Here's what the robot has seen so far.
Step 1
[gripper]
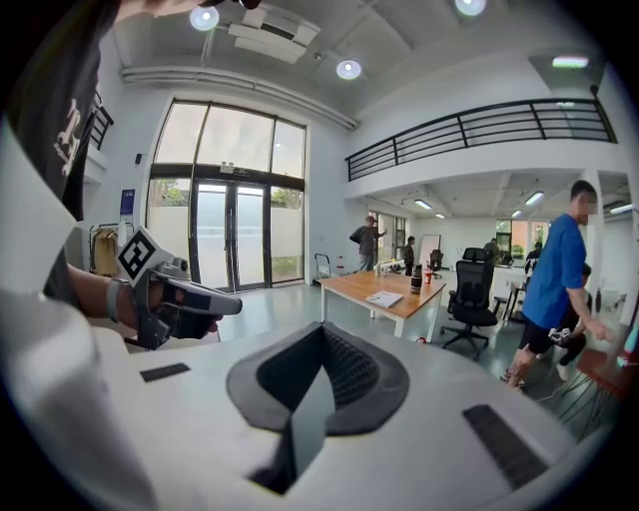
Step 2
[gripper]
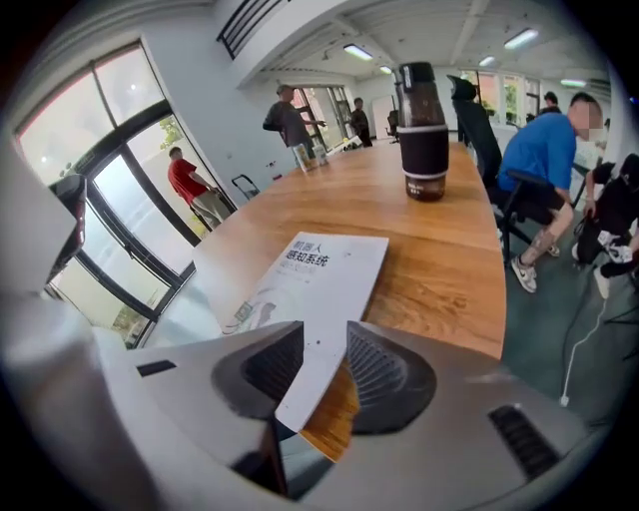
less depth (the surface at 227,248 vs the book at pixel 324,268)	book at pixel 324,268
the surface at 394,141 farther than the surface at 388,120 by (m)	0.69
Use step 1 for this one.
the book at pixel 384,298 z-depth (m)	1.05
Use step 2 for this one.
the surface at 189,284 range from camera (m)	2.05
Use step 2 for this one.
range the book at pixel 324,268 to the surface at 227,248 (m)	0.40
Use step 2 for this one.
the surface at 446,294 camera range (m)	0.15
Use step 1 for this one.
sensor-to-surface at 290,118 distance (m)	3.32
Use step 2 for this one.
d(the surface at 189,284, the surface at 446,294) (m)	3.14
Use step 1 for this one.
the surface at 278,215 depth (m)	3.55
